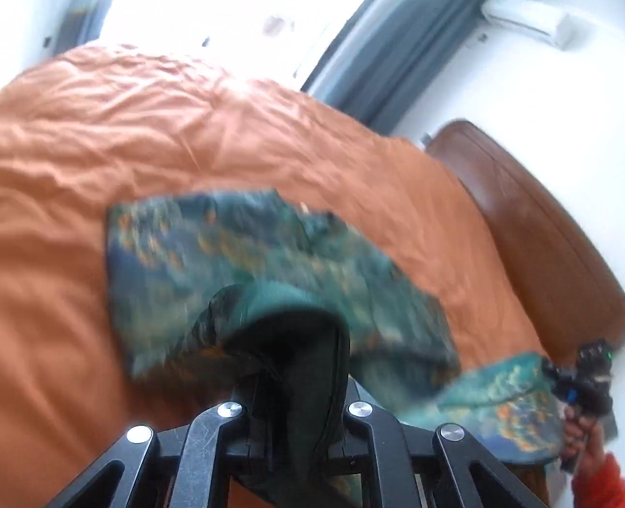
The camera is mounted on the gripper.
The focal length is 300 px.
Let me know the depth of the spot at (99, 410).
a: 9 cm b: 4 cm c: 17 cm d: 2 cm
c

Given the spot at (478, 150) and the spot at (346, 58), return the one farther from the camera.
a: the spot at (478, 150) b: the spot at (346, 58)
b

Quick one: depth of the spot at (47, 186)?
a: 25 cm b: 15 cm c: 9 cm
a

which of the spot at (470, 108) and the spot at (362, 318) does the camera see from farther away
a: the spot at (362, 318) b: the spot at (470, 108)
b

Checking: how far is the spot at (149, 251) from my camera right now?
a: 10 cm b: 6 cm c: 17 cm d: 28 cm
d

